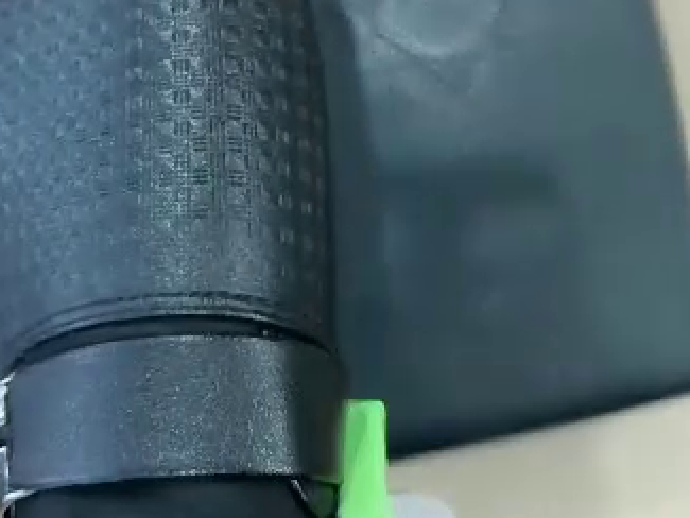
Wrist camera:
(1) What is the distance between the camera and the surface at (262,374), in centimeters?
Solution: 11 cm or so.
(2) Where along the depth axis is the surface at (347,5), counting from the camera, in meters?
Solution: Depth: 0.27 m.
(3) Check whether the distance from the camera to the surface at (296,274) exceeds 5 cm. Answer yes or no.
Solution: yes
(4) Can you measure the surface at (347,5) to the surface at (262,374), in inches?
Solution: 7 in
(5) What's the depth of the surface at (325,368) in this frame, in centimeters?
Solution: I'd estimate 12 cm.
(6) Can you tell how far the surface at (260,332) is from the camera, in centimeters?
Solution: 12 cm or so.
